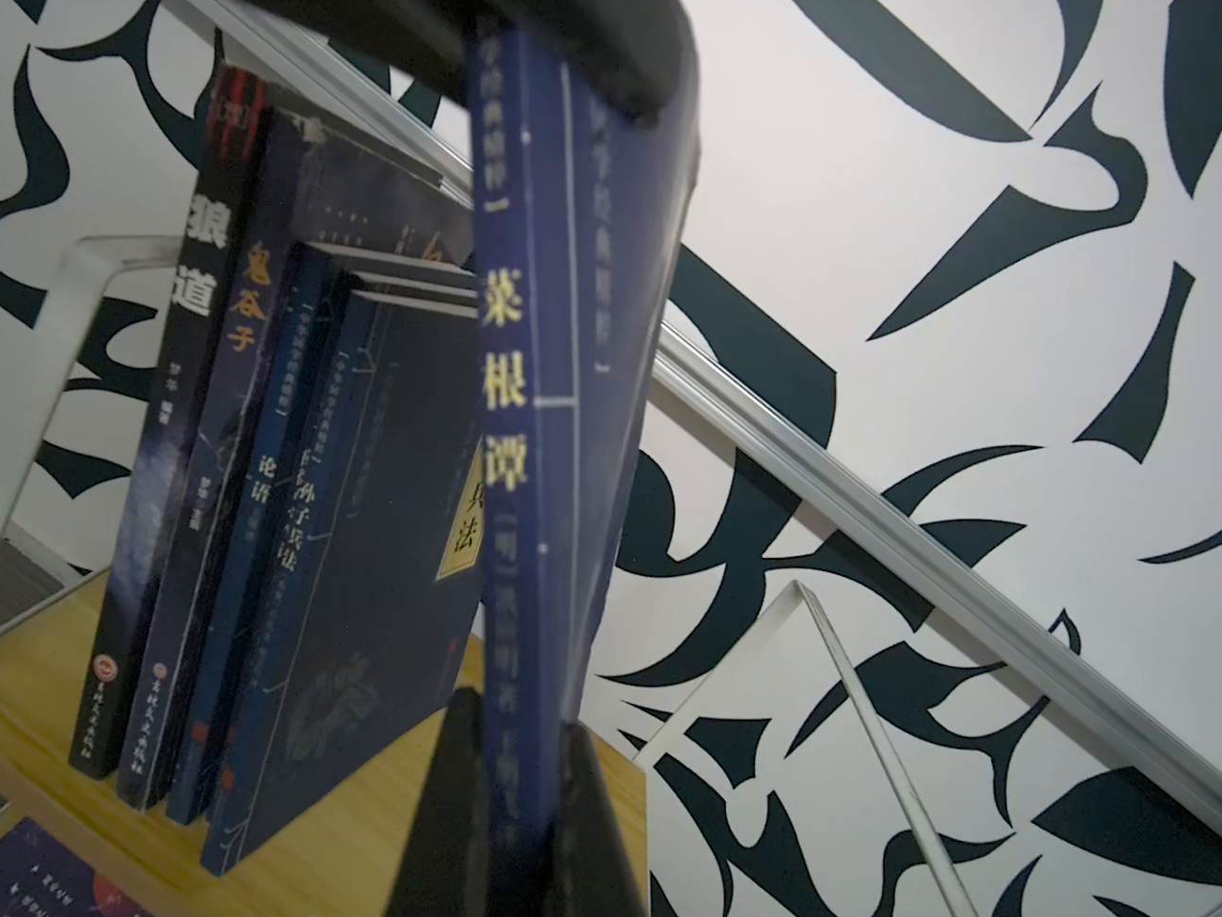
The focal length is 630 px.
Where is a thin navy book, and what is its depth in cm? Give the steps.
Location: (253, 315)
Opposite edges: (137, 807), (301, 119)
Span in pixels = √((301 - 137)² + (807 - 119)²) = 707 px
Real span ≈ 20.7 cm
Depth = focal length · real span / span in pixels = 630 · 20.7 / 707 = 18.4 cm
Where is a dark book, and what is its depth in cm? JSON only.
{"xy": [234, 119], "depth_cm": 16.3}
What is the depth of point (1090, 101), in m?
0.368
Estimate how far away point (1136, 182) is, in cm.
37.5
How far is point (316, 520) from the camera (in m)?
0.187
